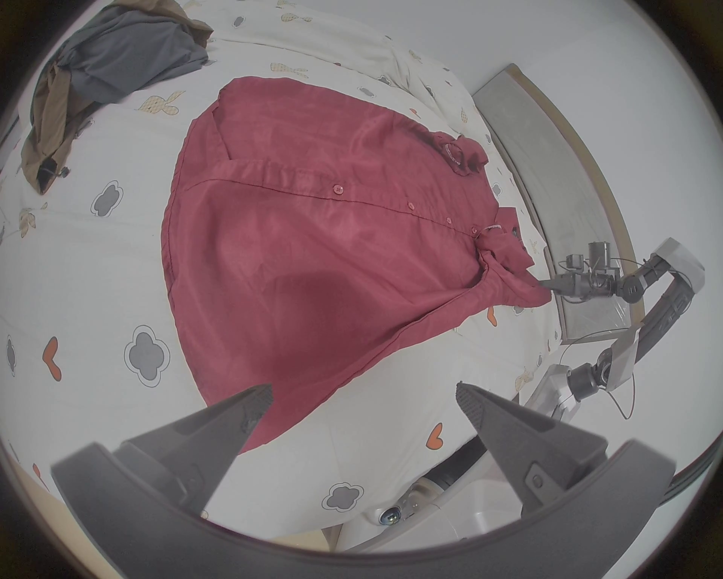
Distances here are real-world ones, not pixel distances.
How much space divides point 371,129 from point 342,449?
17.20 inches

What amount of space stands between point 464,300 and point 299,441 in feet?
0.813

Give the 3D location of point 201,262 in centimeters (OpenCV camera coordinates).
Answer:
(-12.4, -2.2, 12.4)

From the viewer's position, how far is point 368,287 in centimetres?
19.1

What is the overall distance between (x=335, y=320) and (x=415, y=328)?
0.286 feet

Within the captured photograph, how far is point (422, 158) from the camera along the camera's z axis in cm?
32.6

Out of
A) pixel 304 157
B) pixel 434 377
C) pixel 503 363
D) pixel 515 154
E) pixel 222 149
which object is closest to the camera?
pixel 222 149

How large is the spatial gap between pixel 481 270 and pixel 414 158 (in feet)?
0.784

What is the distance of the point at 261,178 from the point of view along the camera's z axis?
0.156 meters

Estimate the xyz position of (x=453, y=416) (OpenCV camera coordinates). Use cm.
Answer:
(13.4, 18.2, 23.6)

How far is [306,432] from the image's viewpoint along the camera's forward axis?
149mm

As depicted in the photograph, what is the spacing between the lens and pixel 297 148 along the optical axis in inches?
7.52

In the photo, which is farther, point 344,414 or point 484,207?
point 484,207

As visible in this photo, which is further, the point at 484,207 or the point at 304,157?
the point at 484,207

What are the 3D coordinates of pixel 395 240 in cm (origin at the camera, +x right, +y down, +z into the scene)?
(4.0, -6.0, 22.7)

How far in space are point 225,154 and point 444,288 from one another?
11.64 inches

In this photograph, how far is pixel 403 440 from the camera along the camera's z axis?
192 mm

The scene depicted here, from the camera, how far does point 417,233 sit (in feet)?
0.822

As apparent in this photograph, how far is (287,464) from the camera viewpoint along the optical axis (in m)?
0.134

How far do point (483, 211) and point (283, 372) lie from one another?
1.599 ft

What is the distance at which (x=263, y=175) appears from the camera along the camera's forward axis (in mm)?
157

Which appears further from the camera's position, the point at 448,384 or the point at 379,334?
the point at 448,384

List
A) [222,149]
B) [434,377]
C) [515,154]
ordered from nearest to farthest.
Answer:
[222,149] < [434,377] < [515,154]
